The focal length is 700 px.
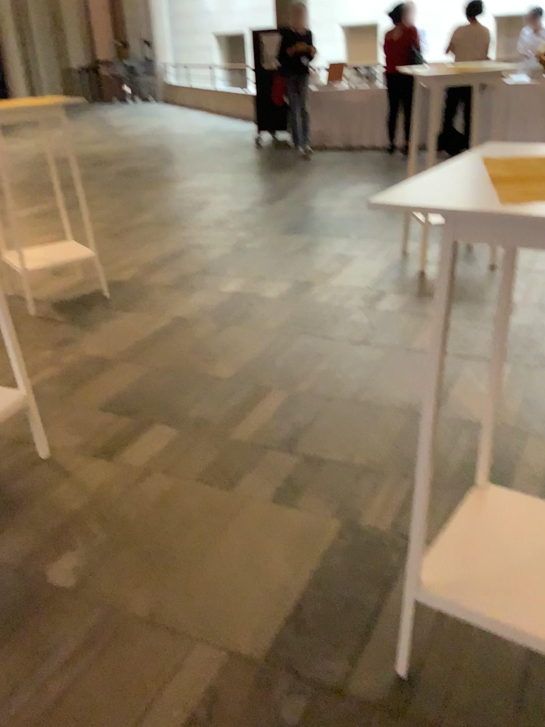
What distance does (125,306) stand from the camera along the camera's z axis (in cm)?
425

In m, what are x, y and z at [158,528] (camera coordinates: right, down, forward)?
(-0.38, 0.55, 2.31)

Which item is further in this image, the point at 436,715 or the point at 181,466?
the point at 181,466

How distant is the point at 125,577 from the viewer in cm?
211

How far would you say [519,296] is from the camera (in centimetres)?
396

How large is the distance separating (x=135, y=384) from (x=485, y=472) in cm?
175

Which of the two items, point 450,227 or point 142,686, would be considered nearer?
point 450,227

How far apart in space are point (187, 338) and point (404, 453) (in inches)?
60.8

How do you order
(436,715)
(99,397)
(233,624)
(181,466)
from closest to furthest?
(436,715) < (233,624) < (181,466) < (99,397)

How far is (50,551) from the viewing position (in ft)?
7.33

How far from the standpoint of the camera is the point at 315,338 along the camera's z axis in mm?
3633

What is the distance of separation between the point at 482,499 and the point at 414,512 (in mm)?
410

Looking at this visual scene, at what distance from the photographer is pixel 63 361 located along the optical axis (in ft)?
11.7

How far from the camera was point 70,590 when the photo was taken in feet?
6.80

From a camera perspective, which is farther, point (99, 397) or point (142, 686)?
point (99, 397)

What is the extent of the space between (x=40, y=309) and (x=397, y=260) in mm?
2348

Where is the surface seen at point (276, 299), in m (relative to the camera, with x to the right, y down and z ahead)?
(0.02, -0.39, 4.20)

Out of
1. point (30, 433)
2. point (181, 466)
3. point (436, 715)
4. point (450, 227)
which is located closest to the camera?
point (450, 227)

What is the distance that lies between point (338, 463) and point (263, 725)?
1092 mm

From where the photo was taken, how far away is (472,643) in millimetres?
1823

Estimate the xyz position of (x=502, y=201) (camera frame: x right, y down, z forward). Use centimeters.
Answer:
(41, -29, 123)

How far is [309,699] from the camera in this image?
170 centimetres

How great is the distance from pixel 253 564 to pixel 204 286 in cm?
265
